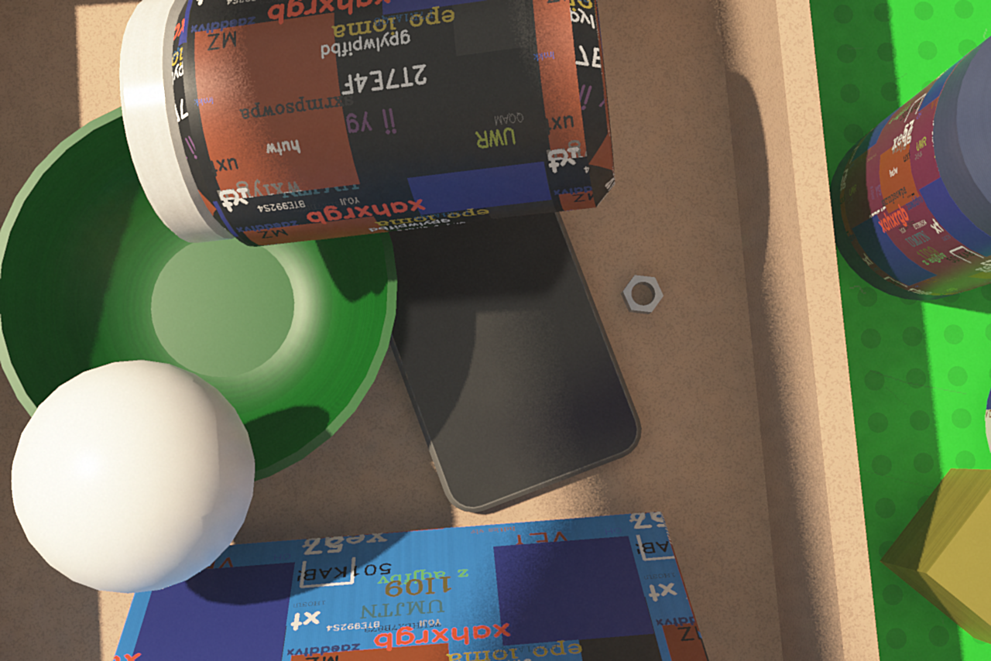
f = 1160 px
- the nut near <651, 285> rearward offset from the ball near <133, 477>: 4.7 inches
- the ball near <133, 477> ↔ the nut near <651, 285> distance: 7.9 inches
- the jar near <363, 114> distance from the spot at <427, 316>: 5.0 inches
